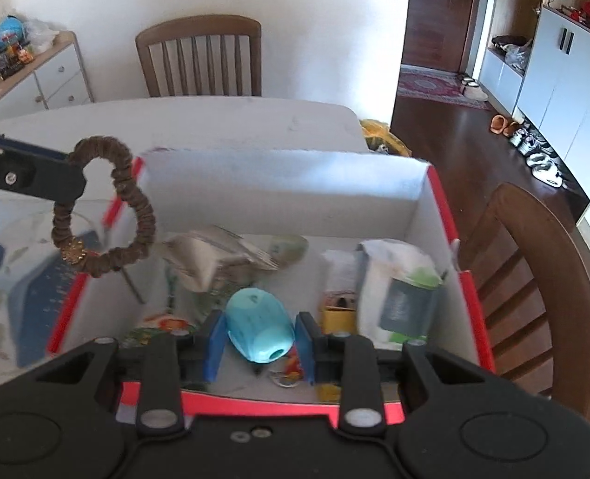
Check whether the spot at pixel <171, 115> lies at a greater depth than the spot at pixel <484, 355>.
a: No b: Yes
b
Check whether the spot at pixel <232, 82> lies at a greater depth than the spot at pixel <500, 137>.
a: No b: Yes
a
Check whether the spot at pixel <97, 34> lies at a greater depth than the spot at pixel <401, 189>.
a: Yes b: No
a
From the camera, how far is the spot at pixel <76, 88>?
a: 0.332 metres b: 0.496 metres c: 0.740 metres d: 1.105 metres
d
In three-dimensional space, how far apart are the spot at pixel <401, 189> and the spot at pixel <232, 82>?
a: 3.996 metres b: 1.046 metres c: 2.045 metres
b
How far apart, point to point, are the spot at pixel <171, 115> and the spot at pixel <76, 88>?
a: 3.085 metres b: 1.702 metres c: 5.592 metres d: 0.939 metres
d
